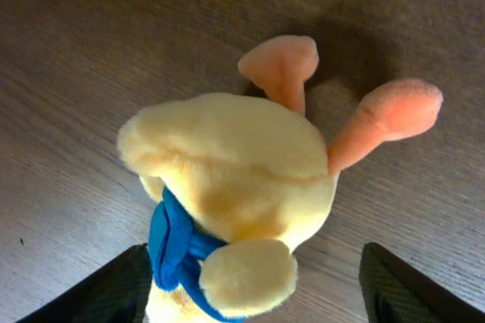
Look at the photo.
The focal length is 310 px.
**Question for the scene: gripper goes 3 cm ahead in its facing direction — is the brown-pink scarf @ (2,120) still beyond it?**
I can't find the brown-pink scarf in this picture.

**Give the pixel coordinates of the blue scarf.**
(175,247)

